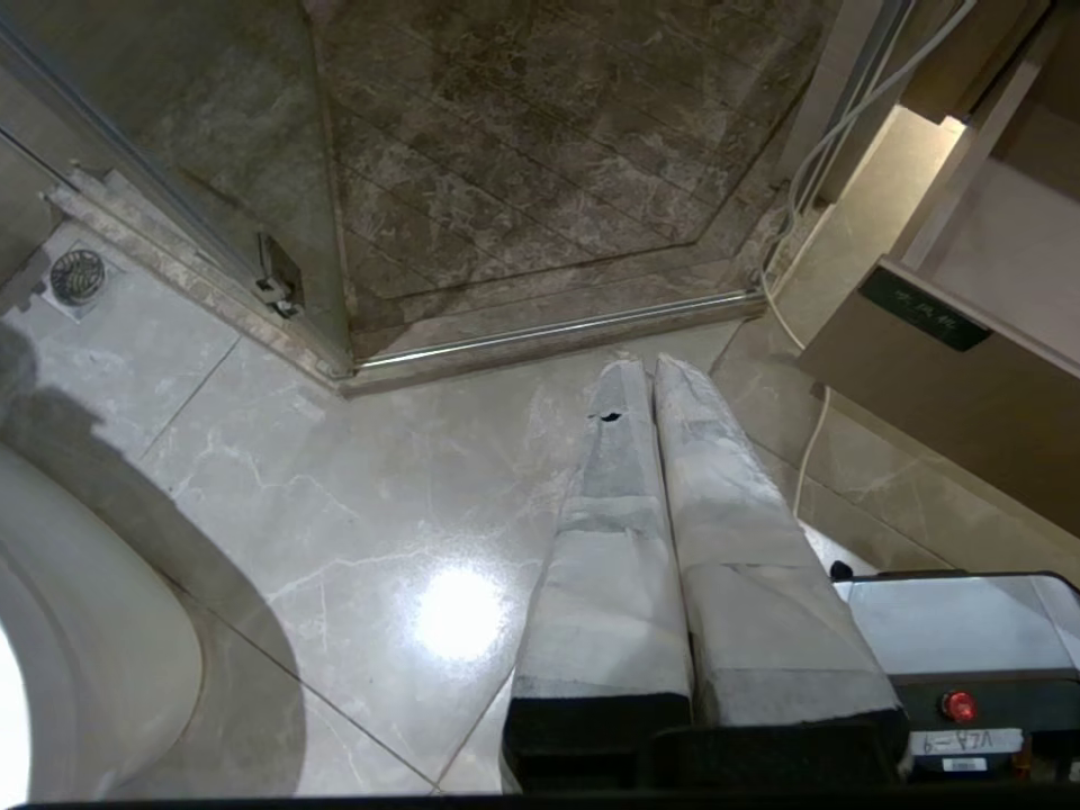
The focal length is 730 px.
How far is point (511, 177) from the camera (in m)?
1.089
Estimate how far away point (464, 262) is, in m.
1.057
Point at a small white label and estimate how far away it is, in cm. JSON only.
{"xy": [971, 763], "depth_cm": 67.8}
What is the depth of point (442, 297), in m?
1.049
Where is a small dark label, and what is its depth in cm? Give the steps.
Pixel: (930, 316)
Endpoints: (866, 278), (978, 343)
Apparent span = sqrt((978 - 866)^2 + (343 - 278)^2) = 129 px
Actual span ≈ 10.1 cm
Depth = focal length * actual span / apparent span = 730 * 10.1 / 129 = 57.2 cm
